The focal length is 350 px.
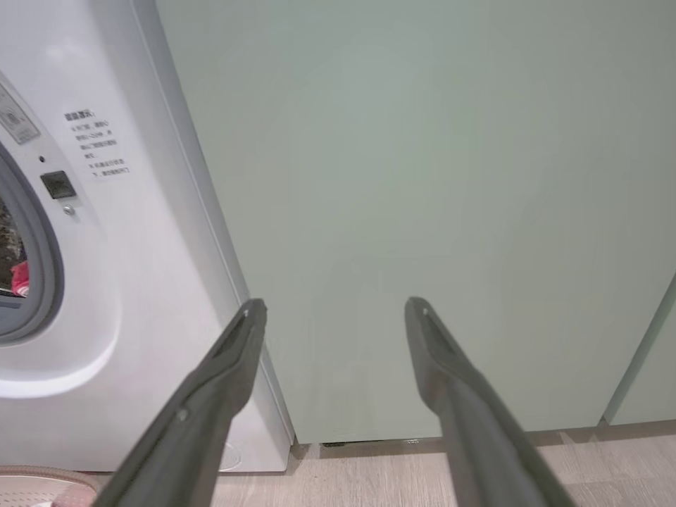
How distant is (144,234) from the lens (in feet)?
0.96

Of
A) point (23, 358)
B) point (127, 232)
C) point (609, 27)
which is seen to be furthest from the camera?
point (23, 358)

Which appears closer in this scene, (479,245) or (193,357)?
(479,245)

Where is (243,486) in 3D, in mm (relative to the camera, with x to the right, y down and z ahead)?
(-154, 379, 524)

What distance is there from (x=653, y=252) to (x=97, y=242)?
0.52m

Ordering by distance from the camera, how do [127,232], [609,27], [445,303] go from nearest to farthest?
[609,27]
[127,232]
[445,303]

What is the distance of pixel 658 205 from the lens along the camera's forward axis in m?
0.29

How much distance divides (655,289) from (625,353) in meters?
0.09

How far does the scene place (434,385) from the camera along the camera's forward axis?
0.269 feet

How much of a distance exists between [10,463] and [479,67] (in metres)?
0.88

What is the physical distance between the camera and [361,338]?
372 mm

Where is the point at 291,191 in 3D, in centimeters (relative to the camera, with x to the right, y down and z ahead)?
(-3.8, -5.1, 28.9)

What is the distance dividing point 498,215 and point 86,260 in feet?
1.27

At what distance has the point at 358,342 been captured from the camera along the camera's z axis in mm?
375

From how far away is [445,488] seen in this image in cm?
49.6

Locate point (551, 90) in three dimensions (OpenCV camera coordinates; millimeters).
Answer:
(152, -116, 251)

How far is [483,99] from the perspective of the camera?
0.835 feet

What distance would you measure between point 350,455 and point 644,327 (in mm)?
449

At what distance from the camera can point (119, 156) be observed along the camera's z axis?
26.0 centimetres

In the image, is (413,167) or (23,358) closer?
(413,167)

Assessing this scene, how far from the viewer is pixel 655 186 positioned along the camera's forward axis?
28.6cm

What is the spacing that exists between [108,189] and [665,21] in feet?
1.37

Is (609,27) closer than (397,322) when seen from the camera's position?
Yes
